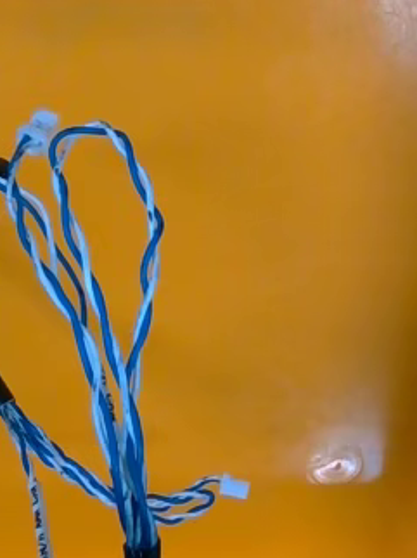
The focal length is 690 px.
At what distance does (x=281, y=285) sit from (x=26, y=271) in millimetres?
79

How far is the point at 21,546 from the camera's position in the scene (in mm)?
240

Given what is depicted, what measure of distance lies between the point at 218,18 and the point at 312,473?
15.7 cm

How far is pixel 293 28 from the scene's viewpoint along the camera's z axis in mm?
191

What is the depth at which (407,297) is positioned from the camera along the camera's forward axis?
0.227 metres

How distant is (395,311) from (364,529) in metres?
0.089

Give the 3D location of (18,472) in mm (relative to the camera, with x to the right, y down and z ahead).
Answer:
(-65, 66, 228)

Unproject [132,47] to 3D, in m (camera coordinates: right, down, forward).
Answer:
(-0.021, -0.063, 0.185)

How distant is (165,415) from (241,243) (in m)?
0.064

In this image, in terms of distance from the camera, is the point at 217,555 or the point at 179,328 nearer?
the point at 179,328

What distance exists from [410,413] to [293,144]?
10.6cm

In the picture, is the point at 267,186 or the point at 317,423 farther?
the point at 317,423

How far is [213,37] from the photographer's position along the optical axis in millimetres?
188

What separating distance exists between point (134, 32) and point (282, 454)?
148 millimetres

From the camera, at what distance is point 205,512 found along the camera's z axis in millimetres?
243

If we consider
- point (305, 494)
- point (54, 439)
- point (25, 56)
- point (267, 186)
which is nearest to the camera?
point (25, 56)

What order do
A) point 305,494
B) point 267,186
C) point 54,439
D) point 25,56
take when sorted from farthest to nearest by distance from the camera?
1. point 305,494
2. point 54,439
3. point 267,186
4. point 25,56

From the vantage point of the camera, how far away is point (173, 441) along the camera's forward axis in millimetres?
233

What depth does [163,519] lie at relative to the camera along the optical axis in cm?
24.1

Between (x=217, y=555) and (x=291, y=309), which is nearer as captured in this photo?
(x=291, y=309)

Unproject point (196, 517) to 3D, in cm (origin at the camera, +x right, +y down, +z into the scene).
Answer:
(-0.5, 8.6, 24.6)

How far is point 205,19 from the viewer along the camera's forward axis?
7.32 inches

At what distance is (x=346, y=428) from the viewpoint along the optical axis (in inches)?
9.54
